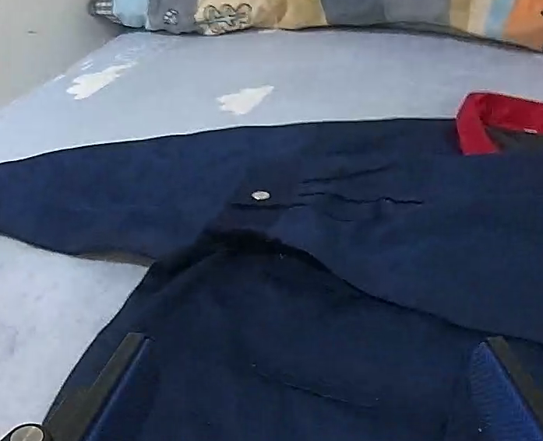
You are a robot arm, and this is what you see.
<question>pixel <472, 302> or pixel <141, 129> nearer to camera
[1] pixel <472, 302> [2] pixel <141, 129></question>
<answer>1</answer>
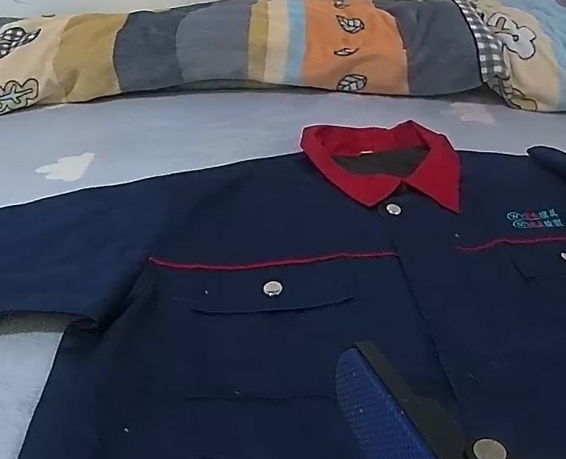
<question>pixel <180, 366> or pixel <482, 283> nearer to camera
[1] pixel <180, 366> [2] pixel <482, 283></question>
<answer>1</answer>
